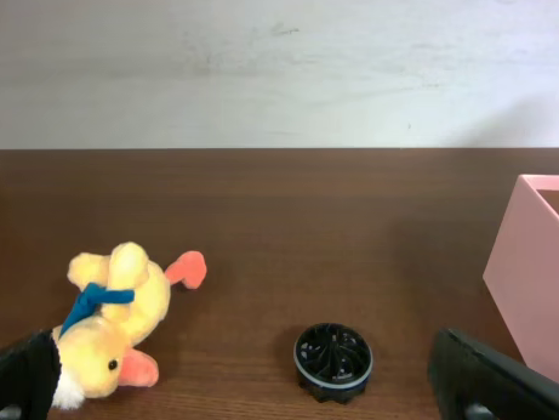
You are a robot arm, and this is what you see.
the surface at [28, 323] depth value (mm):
318
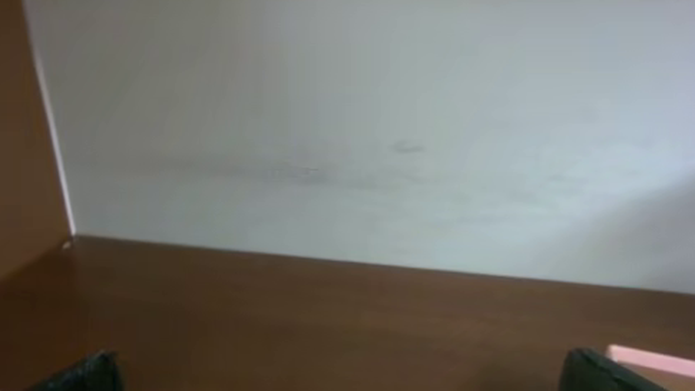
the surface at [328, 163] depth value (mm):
623
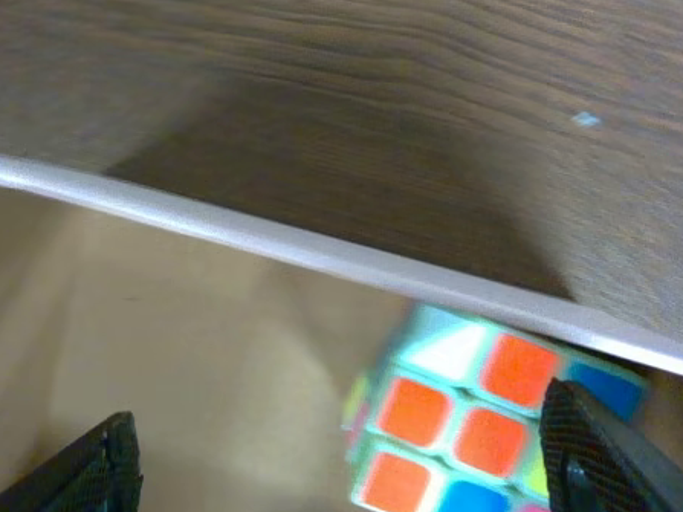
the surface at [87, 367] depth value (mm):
187
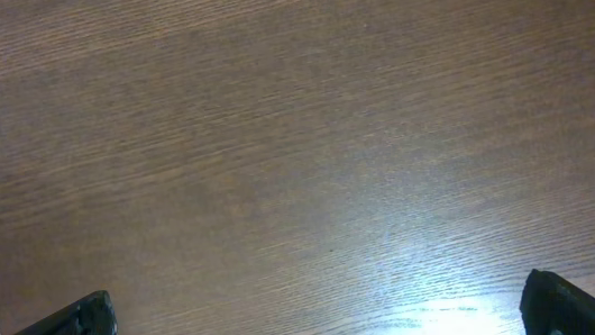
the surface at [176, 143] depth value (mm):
267
